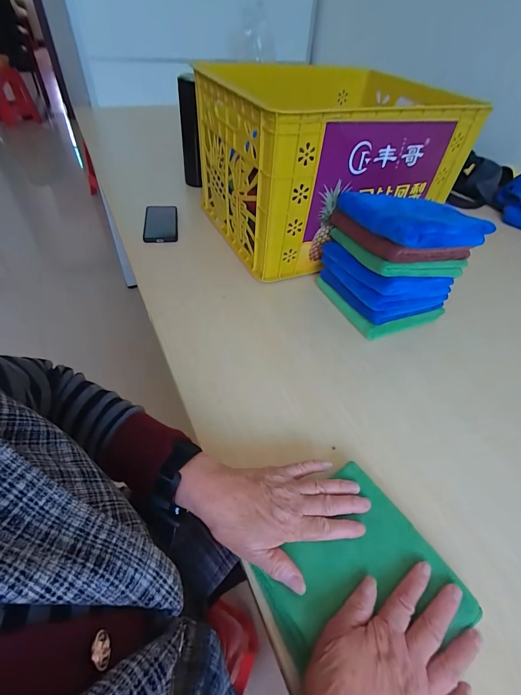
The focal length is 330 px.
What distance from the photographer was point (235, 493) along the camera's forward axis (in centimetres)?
31.6

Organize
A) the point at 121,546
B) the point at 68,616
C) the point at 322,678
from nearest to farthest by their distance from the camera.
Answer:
the point at 68,616, the point at 121,546, the point at 322,678

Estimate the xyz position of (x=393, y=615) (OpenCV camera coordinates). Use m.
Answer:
(0.112, 0.224, 0.273)

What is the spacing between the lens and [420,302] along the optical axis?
570mm

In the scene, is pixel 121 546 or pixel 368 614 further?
pixel 368 614

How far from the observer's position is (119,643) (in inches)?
7.11

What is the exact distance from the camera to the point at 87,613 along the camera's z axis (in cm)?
17.4

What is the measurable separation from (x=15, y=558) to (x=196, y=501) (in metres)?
0.173

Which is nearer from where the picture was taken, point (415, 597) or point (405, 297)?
point (415, 597)

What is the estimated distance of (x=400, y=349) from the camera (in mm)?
526

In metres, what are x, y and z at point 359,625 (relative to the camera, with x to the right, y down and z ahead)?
(0.080, 0.227, 0.266)

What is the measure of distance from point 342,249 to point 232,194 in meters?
0.271

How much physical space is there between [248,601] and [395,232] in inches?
38.32

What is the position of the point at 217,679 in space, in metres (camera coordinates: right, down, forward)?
(-0.047, 0.357, 0.350)

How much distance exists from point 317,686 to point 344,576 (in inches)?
3.33

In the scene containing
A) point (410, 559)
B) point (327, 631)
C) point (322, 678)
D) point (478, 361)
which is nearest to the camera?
point (322, 678)

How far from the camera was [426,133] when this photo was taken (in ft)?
1.984

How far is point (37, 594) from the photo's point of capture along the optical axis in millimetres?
151

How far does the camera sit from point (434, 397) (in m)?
0.467

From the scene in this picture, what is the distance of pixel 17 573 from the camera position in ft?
0.484

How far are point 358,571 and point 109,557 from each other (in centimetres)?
23.6

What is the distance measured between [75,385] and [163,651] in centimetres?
25.1

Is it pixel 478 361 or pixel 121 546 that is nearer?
pixel 121 546
